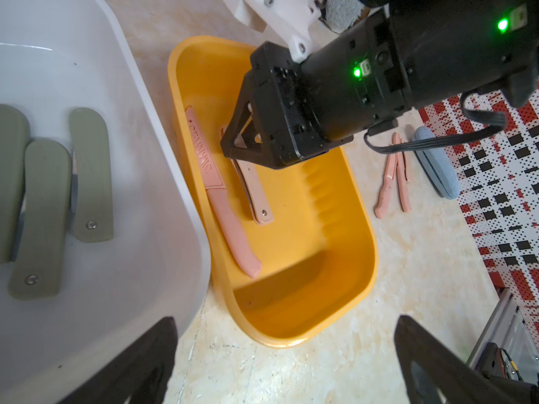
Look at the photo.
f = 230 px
Is a rightward move in the image the correct choice for getting from the green knives to the folded pink knife at (258, 196)?
Answer: yes
If the green knives were dragged vertically to the bottom of the photo, would the bottom-left quarter contain it?
Answer: yes
To stretch a string straight from the camera to one object, which needs the longer string, the long pink knife at (224, 213) or the green knives?
Answer: the long pink knife
Hit the blue-grey case at (437, 164) sideways toward the nearest side edge of the frame. Which way is that, left or right?
Answer: right
